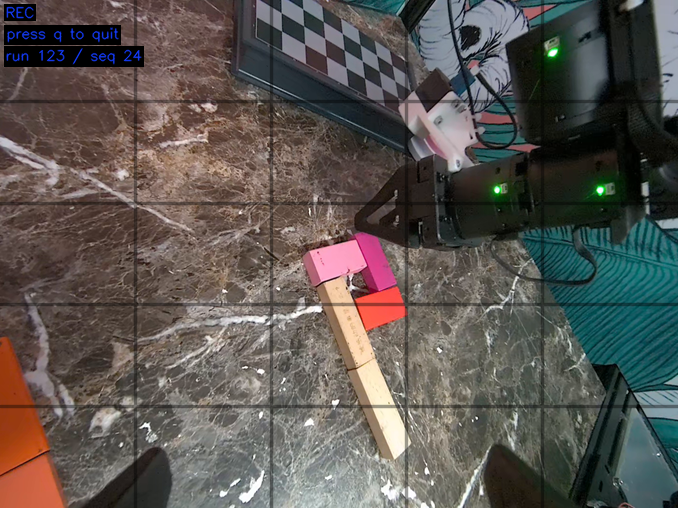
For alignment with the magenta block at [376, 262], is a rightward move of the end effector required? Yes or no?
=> yes
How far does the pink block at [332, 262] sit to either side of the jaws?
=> Estimate: 0.8 cm to the right.
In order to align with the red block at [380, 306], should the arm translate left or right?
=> Right, that's it.
